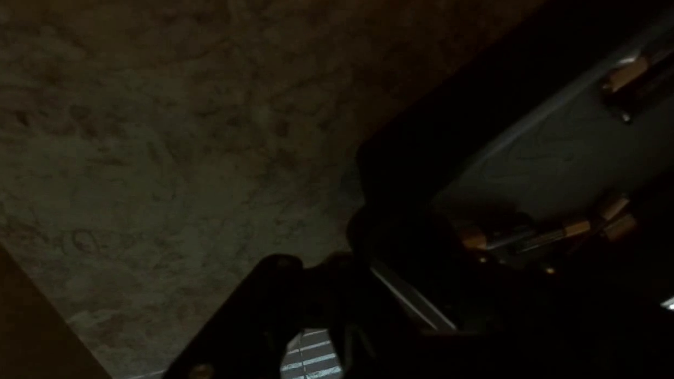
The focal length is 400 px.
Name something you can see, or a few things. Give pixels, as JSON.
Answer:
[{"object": "black box", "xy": [452, 116]}]

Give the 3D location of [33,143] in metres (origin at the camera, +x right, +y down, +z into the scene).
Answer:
(-0.088, -0.013, 0.117)

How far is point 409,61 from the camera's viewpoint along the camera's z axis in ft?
0.436

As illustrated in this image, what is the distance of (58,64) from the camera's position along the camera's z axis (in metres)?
0.106

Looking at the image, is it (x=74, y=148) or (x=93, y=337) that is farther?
(x=93, y=337)

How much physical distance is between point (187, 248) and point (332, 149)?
0.227 feet

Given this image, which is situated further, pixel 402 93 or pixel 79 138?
pixel 402 93

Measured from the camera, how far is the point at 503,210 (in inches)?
7.77

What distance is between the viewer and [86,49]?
0.106 m

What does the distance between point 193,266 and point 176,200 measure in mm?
35

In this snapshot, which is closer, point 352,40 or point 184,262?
point 352,40

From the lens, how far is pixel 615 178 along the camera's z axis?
0.203 metres

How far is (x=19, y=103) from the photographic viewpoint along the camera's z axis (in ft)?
0.358

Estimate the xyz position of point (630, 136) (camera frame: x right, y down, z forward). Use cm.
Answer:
(13.6, -2.5, 18.5)

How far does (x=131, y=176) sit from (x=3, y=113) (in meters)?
0.036

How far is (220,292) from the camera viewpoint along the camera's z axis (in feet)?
0.585

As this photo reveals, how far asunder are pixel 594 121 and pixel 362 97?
110 millimetres

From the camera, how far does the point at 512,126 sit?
10.7 centimetres
